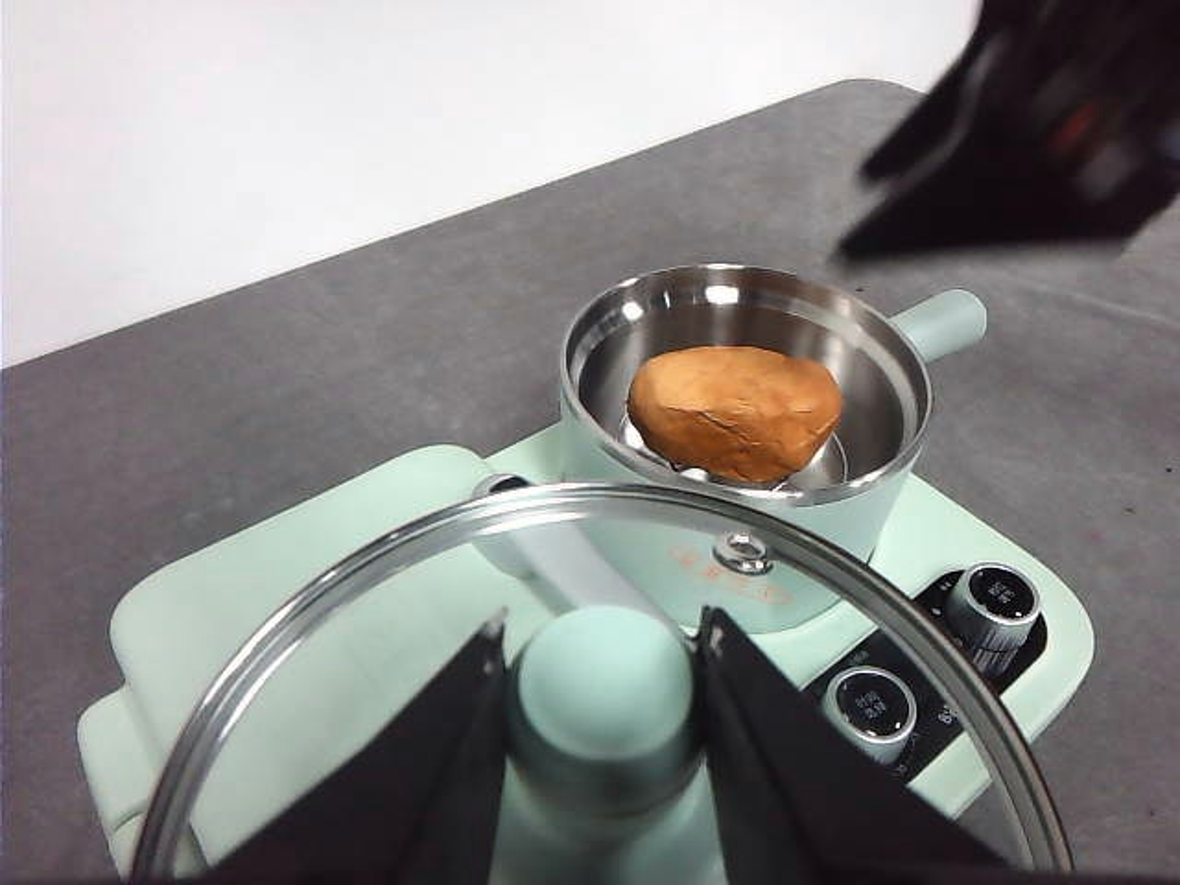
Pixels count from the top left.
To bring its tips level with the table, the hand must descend 25.7 centimetres.
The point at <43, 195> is 10.3 centimetres above the table.
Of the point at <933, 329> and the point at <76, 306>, the point at <76, 306> is lower.
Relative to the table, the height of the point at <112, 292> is 2.6 centimetres.
